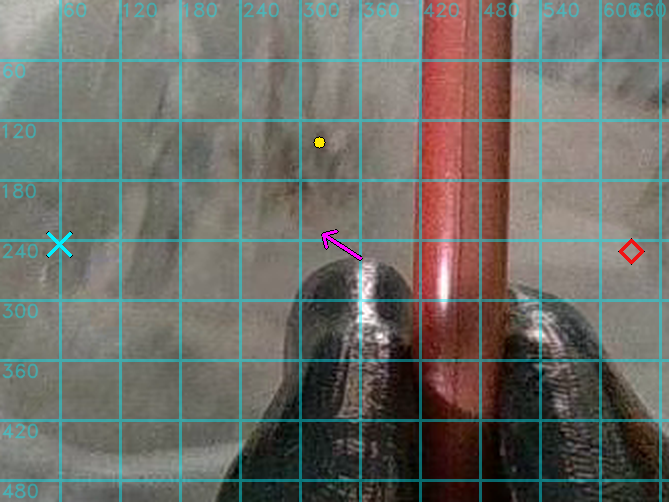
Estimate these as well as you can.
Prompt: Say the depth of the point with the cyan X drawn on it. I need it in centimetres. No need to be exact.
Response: Approximately 116 cm.

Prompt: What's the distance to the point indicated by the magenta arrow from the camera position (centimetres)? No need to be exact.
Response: Approximately 104 cm.

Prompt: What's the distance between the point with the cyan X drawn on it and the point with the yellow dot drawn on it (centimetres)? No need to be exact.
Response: Approximately 38 cm.

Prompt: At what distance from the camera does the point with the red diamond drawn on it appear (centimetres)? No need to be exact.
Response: Approximately 92 cm.

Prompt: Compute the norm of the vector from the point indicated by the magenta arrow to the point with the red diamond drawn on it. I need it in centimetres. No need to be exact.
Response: Approximately 37 cm.

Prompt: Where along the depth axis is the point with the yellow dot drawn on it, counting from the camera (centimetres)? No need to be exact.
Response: Approximately 116 cm.

